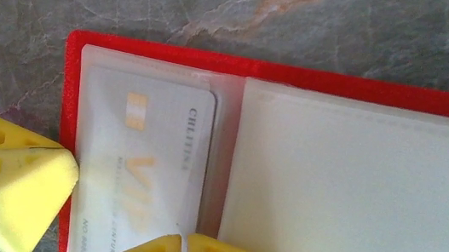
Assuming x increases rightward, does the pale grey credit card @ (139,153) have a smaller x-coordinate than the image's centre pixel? yes
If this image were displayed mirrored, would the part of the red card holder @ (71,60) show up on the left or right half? right
